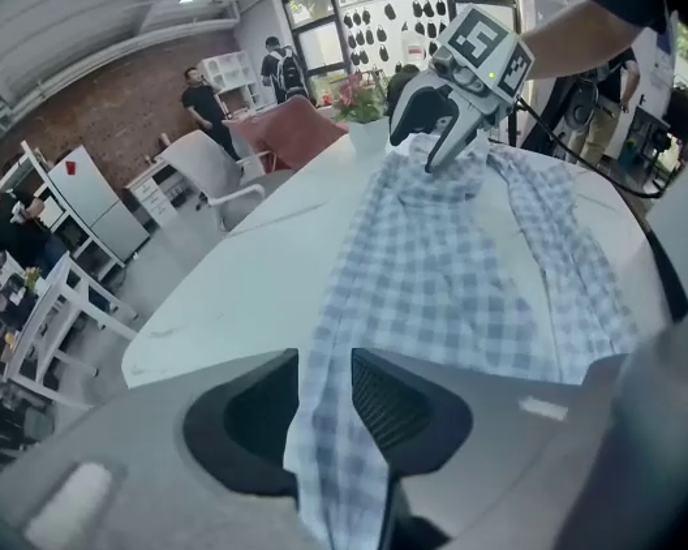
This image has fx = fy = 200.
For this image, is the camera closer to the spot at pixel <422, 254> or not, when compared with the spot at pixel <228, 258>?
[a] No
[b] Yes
b

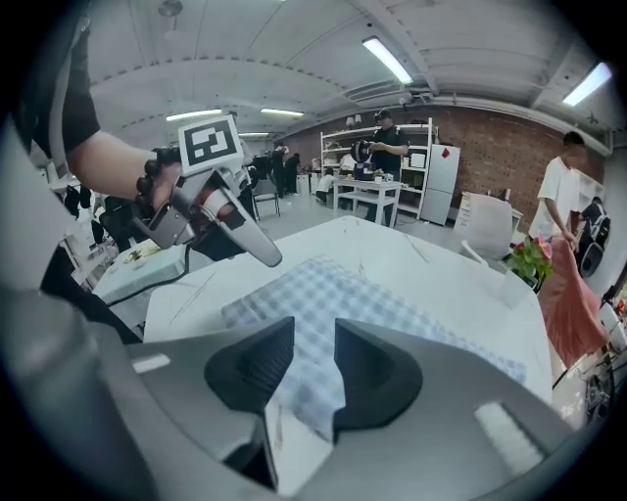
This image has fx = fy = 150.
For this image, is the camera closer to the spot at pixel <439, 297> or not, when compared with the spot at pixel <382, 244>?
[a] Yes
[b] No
a

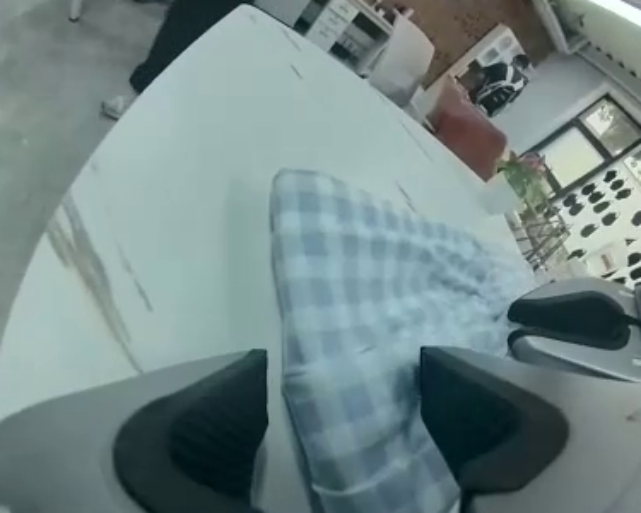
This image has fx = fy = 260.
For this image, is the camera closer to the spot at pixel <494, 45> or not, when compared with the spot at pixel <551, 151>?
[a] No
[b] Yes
b

